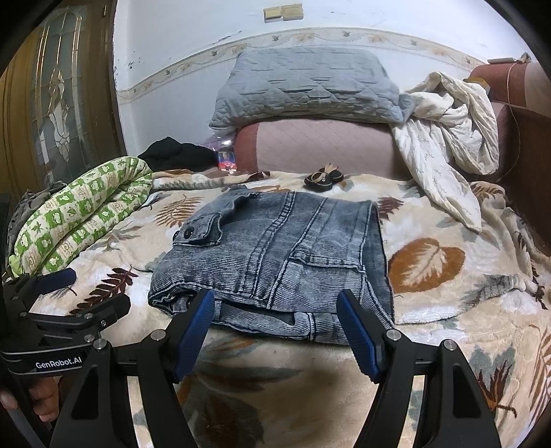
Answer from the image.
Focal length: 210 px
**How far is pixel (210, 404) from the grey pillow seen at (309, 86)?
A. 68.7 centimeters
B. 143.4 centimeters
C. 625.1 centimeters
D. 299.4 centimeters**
A. 68.7 centimeters

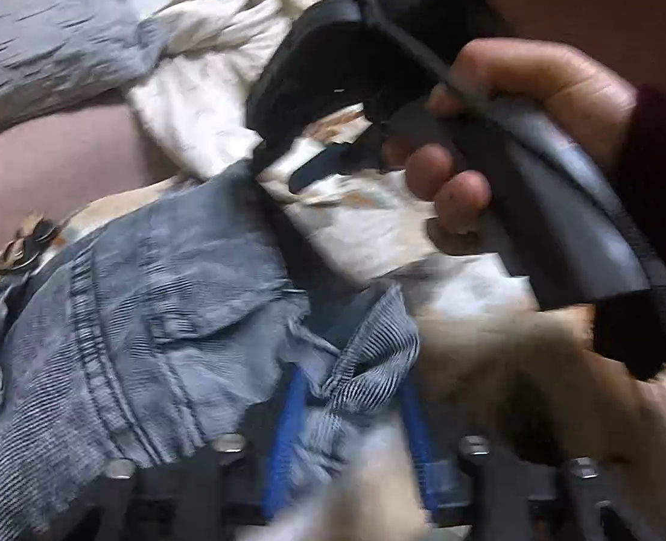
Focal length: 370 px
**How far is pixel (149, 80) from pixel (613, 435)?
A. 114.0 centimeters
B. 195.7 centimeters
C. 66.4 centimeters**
C. 66.4 centimeters

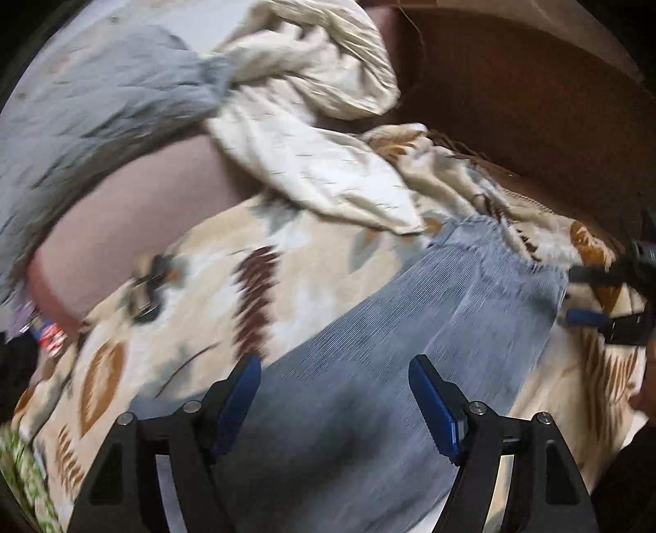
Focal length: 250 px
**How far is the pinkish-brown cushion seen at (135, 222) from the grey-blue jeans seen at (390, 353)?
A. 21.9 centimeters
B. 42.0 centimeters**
B. 42.0 centimeters

